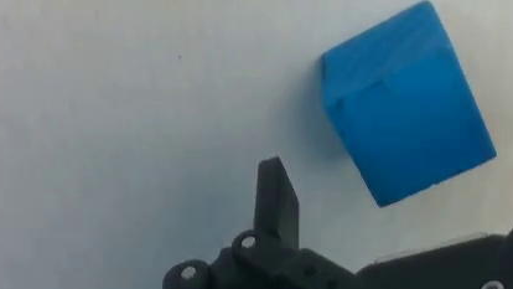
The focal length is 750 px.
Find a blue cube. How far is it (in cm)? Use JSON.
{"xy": [399, 103], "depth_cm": 26.4}
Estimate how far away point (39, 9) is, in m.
0.30
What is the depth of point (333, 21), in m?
0.30
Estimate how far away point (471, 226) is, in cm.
35.8
